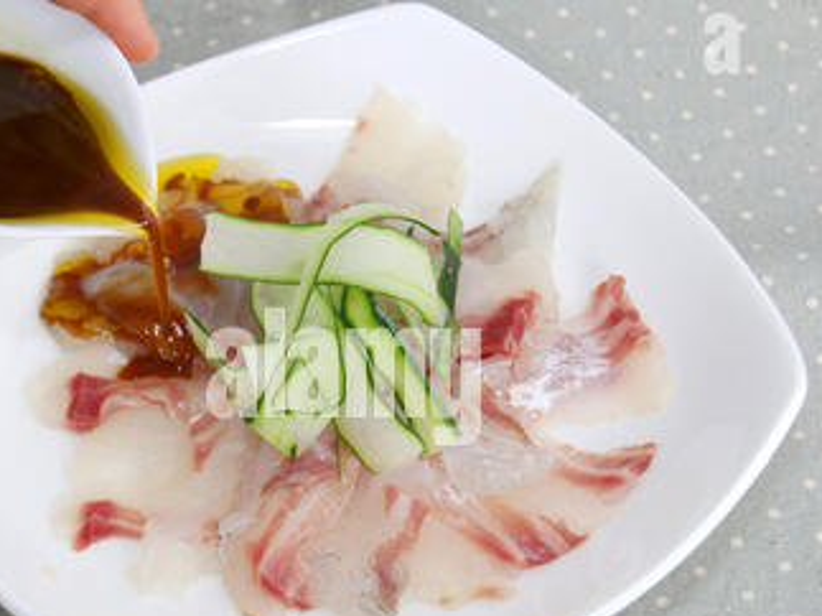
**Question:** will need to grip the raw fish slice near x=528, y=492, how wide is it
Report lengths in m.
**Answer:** Looks like 0.033 m.

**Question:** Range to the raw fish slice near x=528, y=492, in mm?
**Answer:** It's 454 mm away.

